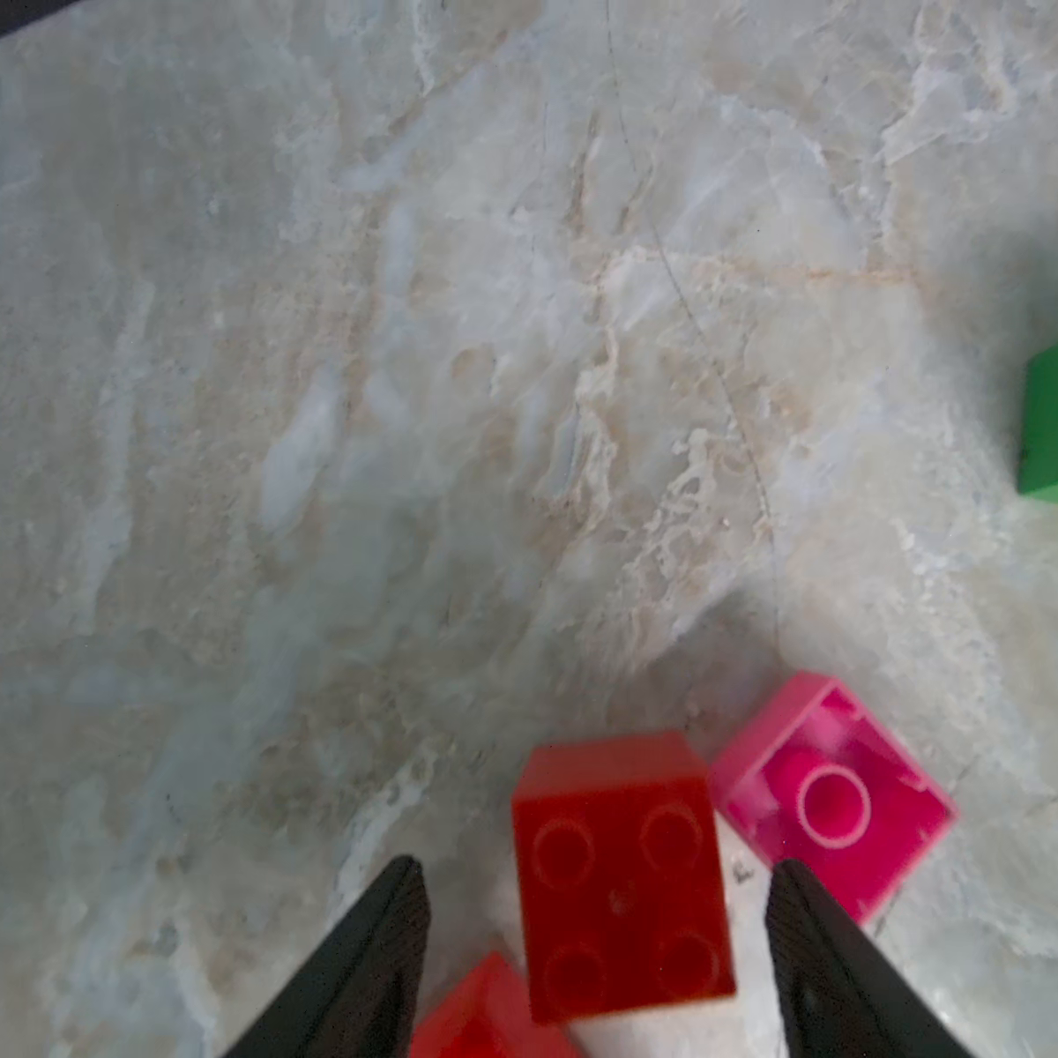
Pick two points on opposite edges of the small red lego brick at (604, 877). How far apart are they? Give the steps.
Actual span: about 3.2 cm
Edges: (520, 888), (719, 864)
Apparent span = sqrt((719 - 520)^2 + (888 - 864)^2) = 200 px
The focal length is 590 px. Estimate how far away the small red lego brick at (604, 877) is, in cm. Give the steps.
Distance = focal length * actual span / apparent span = 590 * 3.2 / 200 = 9.4 cm
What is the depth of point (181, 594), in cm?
13.8
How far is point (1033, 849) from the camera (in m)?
0.131
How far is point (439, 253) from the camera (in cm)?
14.7
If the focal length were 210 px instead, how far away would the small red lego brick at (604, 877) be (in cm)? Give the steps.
Distance = focal length * actual span / apparent span = 210 * 3.2 / 200 = 3.4 cm
